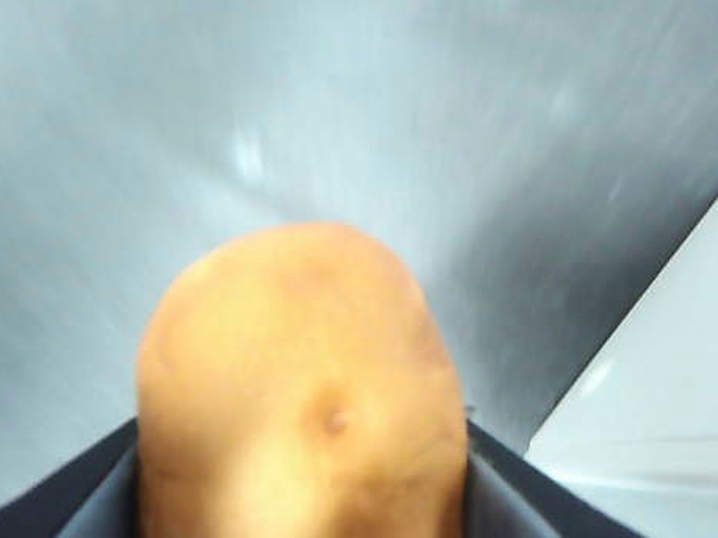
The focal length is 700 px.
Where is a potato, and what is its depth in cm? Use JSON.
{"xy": [302, 441], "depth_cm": 9.1}
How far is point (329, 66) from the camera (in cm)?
37.3
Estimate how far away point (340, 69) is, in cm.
37.3
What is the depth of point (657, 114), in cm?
37.5
